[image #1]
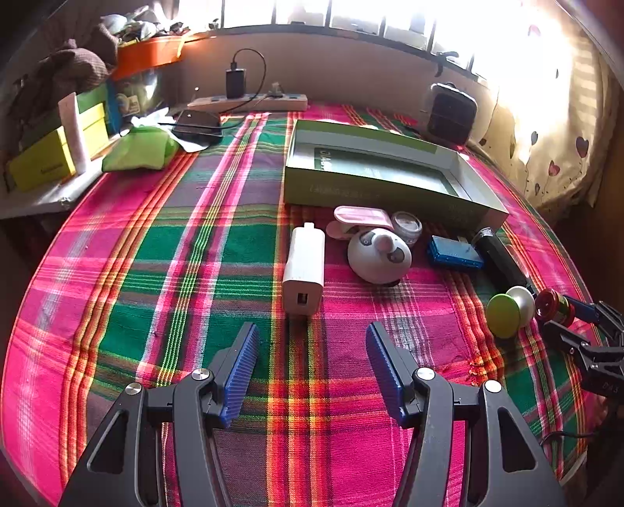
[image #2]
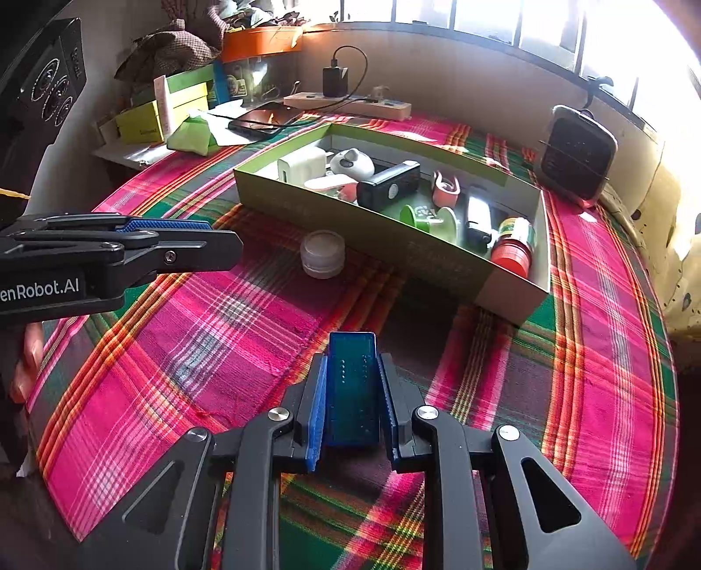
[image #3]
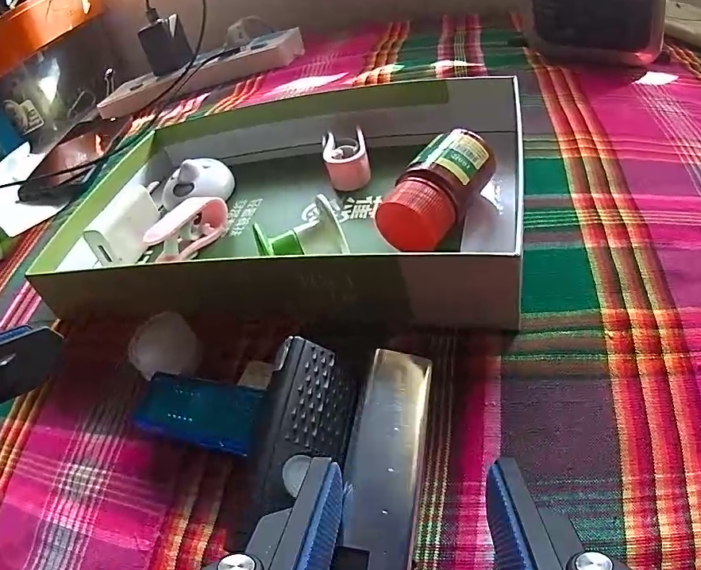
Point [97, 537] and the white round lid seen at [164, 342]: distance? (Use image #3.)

78 mm

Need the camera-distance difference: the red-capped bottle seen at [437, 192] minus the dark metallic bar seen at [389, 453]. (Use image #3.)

62 mm

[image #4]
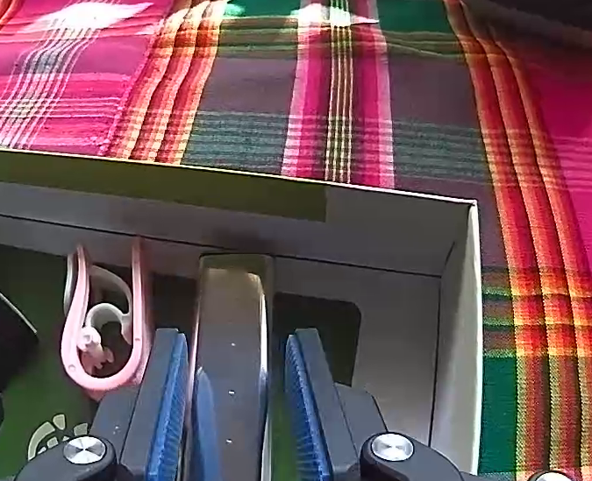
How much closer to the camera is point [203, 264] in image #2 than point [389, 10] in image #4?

151 mm

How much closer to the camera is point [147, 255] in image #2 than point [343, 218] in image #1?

94 mm

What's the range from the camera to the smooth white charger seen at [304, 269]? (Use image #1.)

119 mm

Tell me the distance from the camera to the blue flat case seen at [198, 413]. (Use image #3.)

154 mm

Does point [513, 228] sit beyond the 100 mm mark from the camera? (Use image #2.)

Yes

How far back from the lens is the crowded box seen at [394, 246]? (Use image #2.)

160 mm

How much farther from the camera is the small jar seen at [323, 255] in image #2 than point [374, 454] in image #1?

65 mm

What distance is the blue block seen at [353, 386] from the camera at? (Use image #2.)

108 mm

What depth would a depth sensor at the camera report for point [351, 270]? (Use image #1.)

164 mm

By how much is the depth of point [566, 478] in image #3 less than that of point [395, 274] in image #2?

50 mm

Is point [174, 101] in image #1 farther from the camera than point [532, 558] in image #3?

Yes

